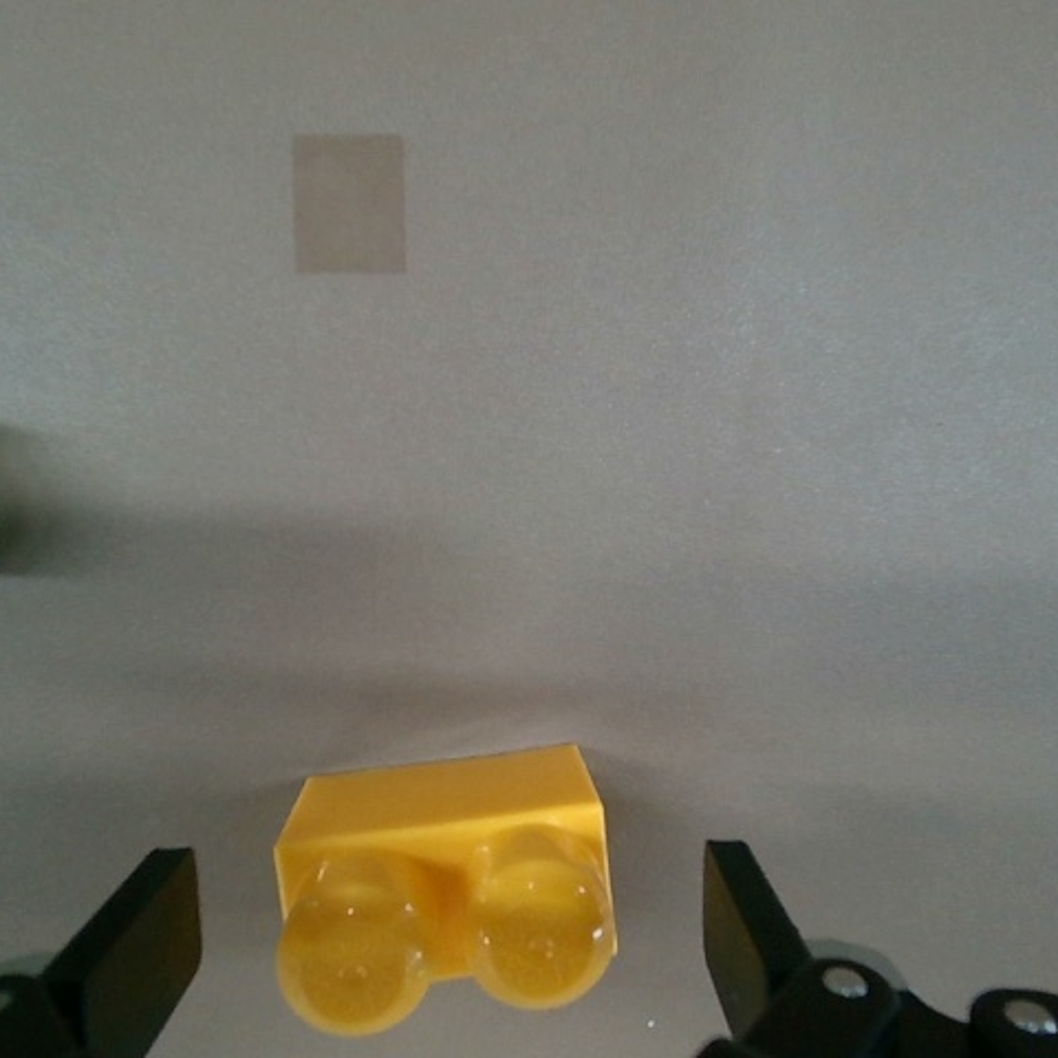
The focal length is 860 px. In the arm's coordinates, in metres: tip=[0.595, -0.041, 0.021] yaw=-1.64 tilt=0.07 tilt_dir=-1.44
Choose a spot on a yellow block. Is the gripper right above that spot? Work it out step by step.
Yellow block: at (448, 893)
Going straight down, the gripper lands at: (455, 861)
Error right in the picture ≈ -0.002 m
Error up in the picture ≈ -0.004 m
Picture right, in the arm's axes = (cos(yaw), sin(yaw)) = (cos(-1.64), sin(-1.64)) = (-0.069, -0.998)
Picture up, in the arm's axes = (-sin(yaw), cos(yaw)) = (0.998, -0.069)
Move = error right × picture right + error up × picture up = -0.002 × (-0.069, -0.998) + (-0.004) × (0.998, -0.069) = (-0.004, 0.002) m
Goal = tip + move = (0.595, -0.041) + (-0.004, 0.002) = (0.591, -0.039) m
Distance to move = √((-0.004)² + 0.002²) = 0.004 m
Lined up (within 0.02 m)? 0.004 < 0.02, so yes
